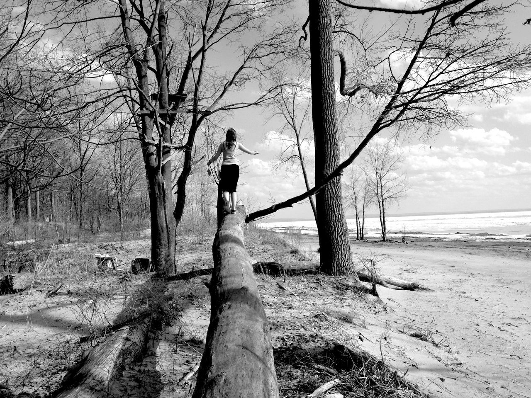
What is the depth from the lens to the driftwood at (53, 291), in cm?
579.3
